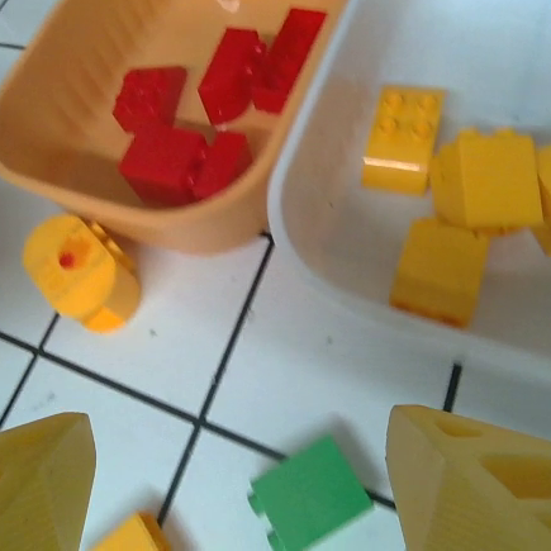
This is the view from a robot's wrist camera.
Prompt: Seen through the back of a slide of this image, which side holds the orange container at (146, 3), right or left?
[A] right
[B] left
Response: A

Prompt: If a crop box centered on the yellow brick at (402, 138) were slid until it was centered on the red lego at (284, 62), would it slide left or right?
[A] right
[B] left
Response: B

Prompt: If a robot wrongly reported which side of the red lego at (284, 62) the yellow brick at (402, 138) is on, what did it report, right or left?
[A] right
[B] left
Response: B

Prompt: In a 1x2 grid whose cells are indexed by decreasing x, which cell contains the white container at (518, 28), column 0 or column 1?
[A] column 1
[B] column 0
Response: B

